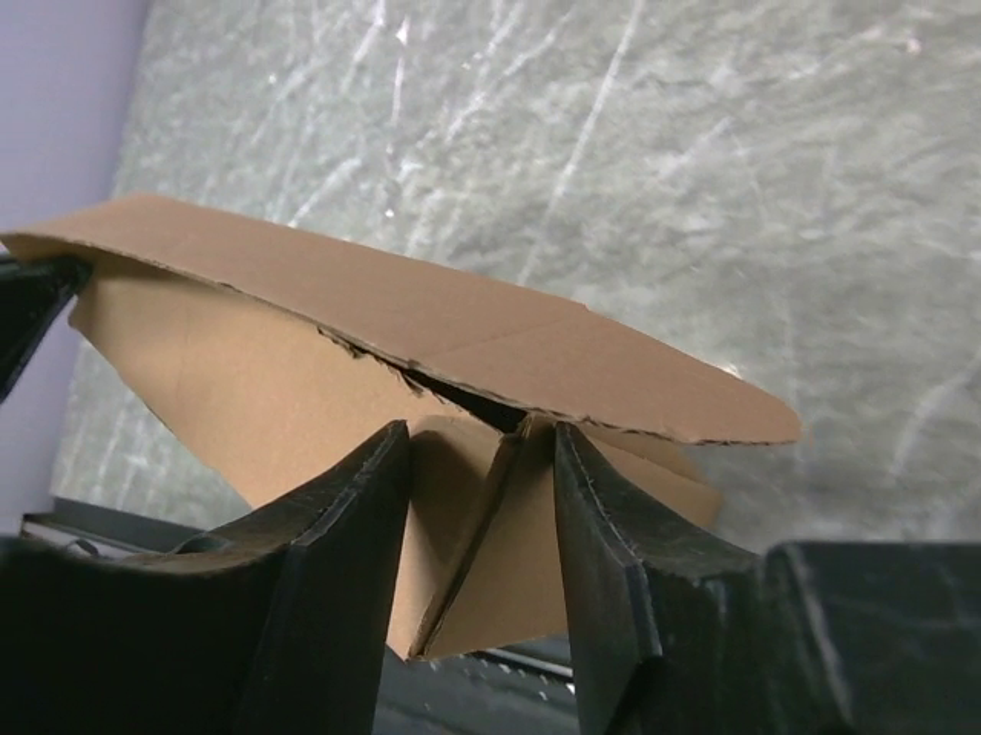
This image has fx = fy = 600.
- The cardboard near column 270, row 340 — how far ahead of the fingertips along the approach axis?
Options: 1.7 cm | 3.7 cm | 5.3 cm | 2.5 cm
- 5.3 cm
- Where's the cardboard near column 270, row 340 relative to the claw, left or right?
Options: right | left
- left
